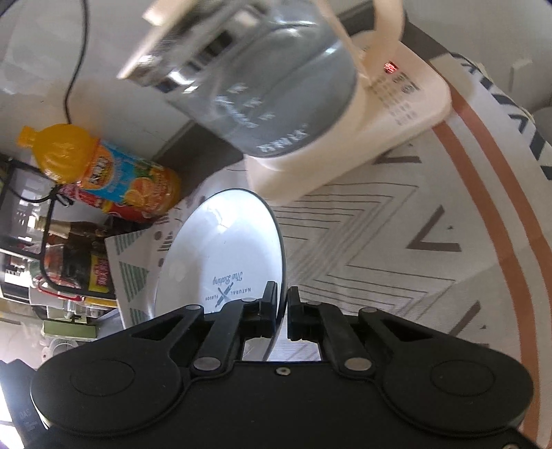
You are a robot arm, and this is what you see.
depth of the spot at (446,207): 18 centimetres
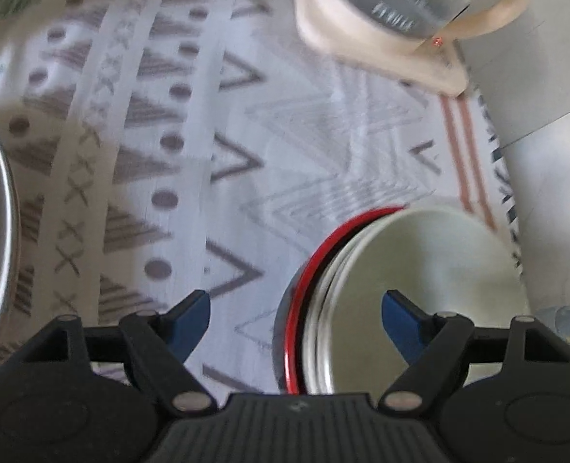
depth of the spot at (184,134): 25 centimetres
